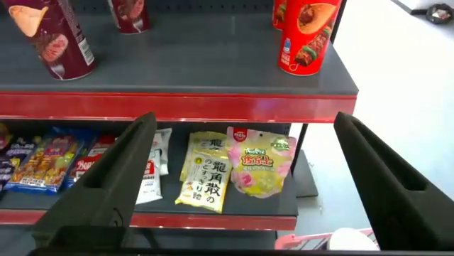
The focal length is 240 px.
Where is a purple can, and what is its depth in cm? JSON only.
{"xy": [43, 17], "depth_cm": 28.2}
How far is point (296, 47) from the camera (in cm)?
31.1
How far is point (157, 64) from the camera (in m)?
0.371
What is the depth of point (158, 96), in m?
0.318
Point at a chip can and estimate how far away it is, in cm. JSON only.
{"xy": [311, 14], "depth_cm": 27.7}
